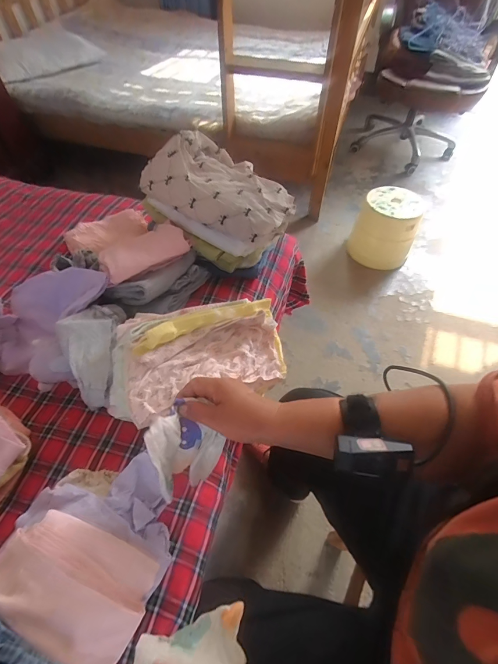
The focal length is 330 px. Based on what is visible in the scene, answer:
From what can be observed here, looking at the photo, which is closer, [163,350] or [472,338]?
[163,350]

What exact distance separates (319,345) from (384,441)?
3.114 ft

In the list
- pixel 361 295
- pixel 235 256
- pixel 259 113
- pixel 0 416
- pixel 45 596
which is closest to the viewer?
pixel 45 596

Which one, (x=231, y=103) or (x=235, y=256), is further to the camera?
(x=231, y=103)

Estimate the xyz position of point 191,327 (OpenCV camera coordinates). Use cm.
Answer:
(-9.4, -0.7, 53.8)

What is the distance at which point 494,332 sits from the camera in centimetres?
130.8

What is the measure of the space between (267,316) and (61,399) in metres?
0.37

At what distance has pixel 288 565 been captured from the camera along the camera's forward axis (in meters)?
0.84

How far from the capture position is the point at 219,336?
0.54m

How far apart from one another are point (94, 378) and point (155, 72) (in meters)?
2.33

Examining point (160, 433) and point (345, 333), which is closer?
point (160, 433)

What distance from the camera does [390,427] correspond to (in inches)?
13.14

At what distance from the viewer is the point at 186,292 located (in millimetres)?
639

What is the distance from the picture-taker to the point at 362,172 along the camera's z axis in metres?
2.03

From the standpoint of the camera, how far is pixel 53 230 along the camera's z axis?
812mm

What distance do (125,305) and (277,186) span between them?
366mm

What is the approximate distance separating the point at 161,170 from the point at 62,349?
0.37 meters

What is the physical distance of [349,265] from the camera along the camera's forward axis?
1.50 metres

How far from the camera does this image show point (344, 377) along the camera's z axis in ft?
3.85

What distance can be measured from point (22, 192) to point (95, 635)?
3.426ft

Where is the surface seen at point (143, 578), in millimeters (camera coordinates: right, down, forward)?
(-119, 278, 375)

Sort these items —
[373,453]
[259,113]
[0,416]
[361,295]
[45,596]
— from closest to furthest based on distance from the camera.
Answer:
[373,453] → [45,596] → [0,416] → [361,295] → [259,113]

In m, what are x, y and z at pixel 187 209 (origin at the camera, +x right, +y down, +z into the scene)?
(-0.114, -0.227, 0.613)
